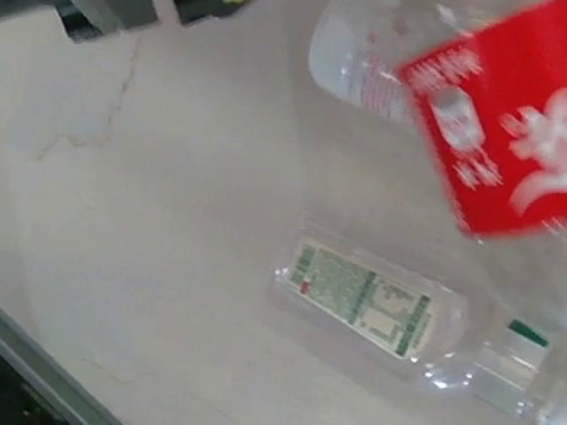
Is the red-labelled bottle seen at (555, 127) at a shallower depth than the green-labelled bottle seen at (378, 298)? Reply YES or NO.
YES
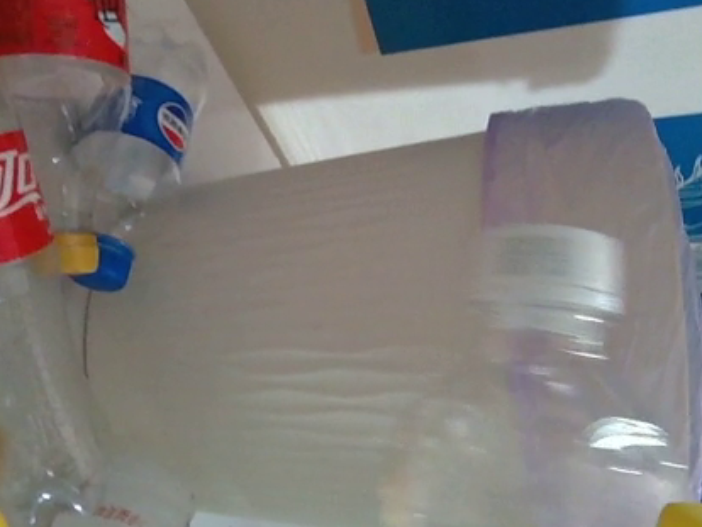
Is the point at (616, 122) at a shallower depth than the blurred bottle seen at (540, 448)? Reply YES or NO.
NO
